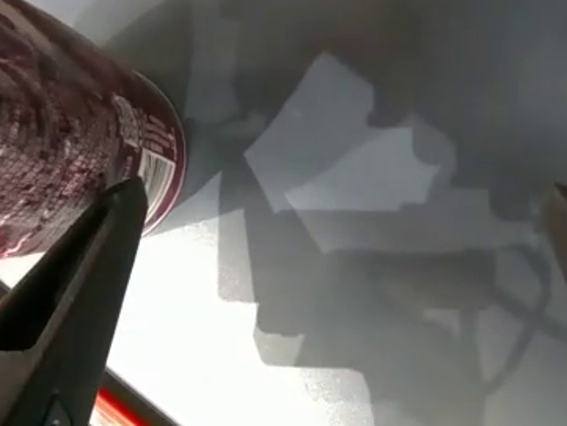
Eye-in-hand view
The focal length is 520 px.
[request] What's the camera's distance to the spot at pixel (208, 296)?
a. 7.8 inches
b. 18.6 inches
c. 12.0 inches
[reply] a. 7.8 inches
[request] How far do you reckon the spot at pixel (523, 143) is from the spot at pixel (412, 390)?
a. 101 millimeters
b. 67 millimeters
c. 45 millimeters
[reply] a. 101 millimeters
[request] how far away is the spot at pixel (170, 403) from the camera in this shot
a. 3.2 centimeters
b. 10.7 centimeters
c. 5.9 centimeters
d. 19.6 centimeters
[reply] d. 19.6 centimeters
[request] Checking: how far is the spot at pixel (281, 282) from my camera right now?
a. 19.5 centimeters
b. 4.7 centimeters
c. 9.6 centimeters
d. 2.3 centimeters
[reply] a. 19.5 centimeters
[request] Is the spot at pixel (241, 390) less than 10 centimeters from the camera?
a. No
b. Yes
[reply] a. No
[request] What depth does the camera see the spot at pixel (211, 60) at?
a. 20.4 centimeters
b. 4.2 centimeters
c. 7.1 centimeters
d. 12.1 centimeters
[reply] a. 20.4 centimeters
